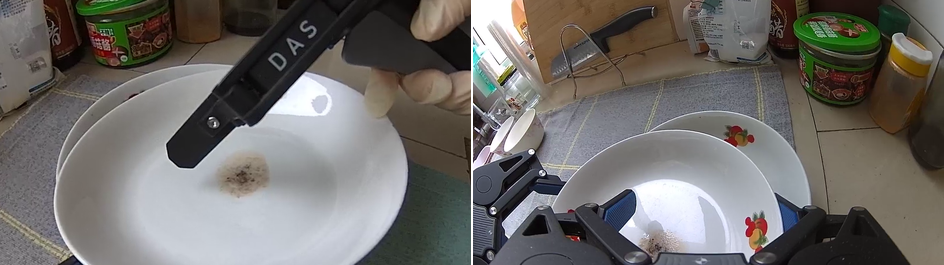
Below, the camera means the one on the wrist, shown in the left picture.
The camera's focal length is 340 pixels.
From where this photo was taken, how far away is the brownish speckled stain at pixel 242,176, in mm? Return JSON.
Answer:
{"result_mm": 172}
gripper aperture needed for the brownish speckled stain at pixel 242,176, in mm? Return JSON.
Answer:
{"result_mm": 27}
